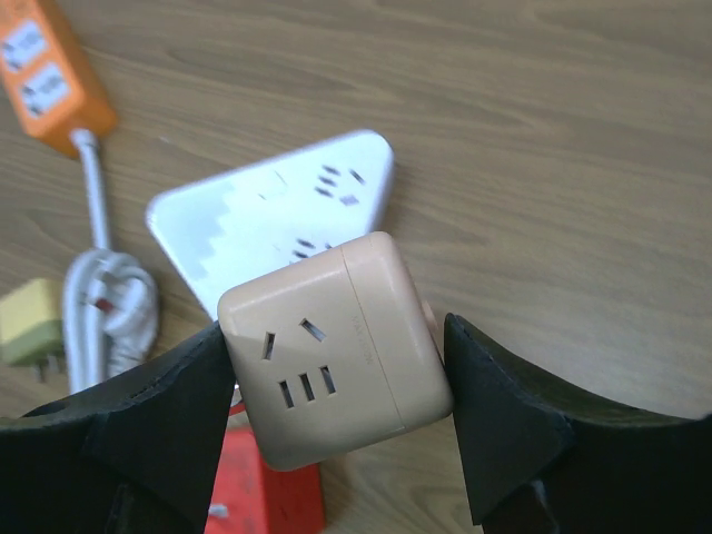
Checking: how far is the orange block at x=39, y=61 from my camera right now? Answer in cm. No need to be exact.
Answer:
The orange block at x=39, y=61 sits about 31 cm away.
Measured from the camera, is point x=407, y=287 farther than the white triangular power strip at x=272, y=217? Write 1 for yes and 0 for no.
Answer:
0
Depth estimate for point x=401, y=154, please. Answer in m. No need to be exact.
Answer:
It's 0.26 m away.
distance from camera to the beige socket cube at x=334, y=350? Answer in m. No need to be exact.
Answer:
Depth: 0.12 m.
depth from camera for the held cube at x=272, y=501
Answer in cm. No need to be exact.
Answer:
That's 18 cm.
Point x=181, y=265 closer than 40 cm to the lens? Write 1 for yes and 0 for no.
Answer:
1
